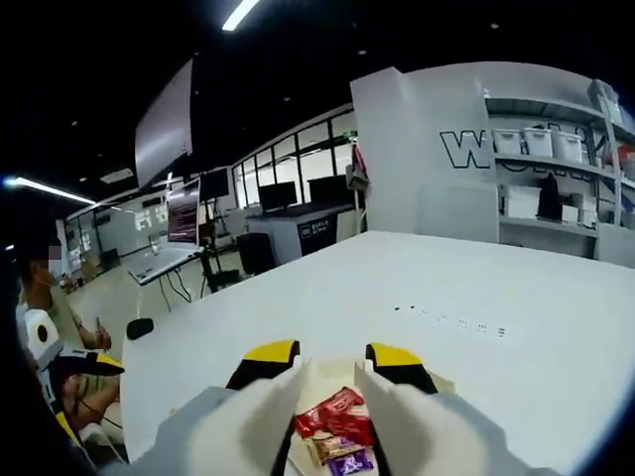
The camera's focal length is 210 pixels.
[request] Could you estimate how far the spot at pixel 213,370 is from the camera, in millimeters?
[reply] Depth: 284 mm.
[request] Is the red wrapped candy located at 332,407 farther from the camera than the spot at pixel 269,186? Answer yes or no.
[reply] No.
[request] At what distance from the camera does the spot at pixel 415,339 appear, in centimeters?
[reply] Around 32.3 cm.
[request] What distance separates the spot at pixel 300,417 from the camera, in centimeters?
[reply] It's about 19.0 cm away.
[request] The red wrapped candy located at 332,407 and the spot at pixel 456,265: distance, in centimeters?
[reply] 56.2 cm or so.
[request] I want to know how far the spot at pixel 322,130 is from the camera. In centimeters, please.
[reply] I'd say 359.2 cm.
